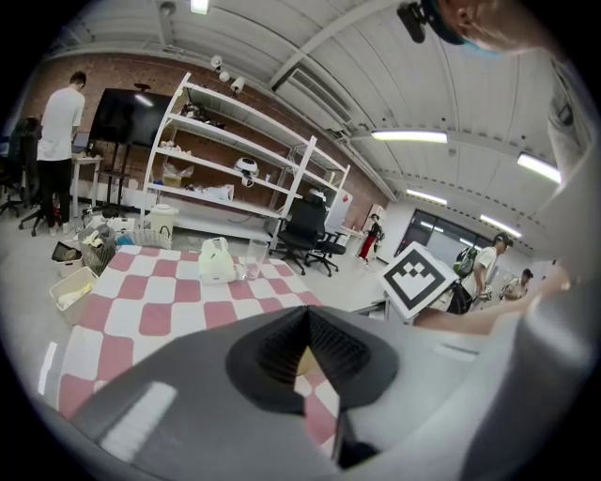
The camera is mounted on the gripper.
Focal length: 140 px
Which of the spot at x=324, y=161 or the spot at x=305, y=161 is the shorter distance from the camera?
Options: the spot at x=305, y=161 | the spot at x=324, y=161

the spot at x=305, y=161

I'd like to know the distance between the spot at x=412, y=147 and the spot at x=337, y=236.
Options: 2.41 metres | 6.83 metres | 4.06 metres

2.41 metres

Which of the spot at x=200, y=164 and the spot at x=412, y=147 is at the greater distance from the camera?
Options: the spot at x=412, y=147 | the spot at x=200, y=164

the spot at x=412, y=147

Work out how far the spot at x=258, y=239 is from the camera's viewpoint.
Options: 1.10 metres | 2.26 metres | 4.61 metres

2.26 metres

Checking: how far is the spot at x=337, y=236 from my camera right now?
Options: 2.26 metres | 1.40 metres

2.26 metres

